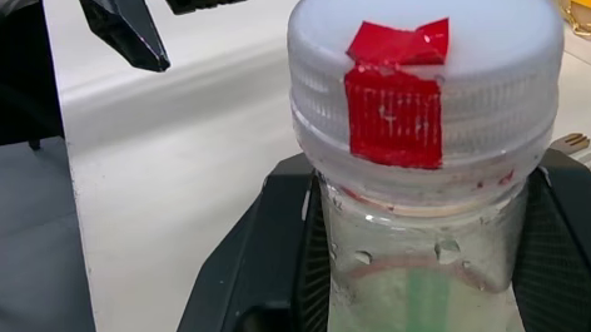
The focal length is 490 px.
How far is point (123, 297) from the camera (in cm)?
24.9
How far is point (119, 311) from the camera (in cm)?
24.3
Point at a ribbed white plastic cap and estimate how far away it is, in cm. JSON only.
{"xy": [497, 74], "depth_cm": 5.7}
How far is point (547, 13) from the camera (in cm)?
6.5
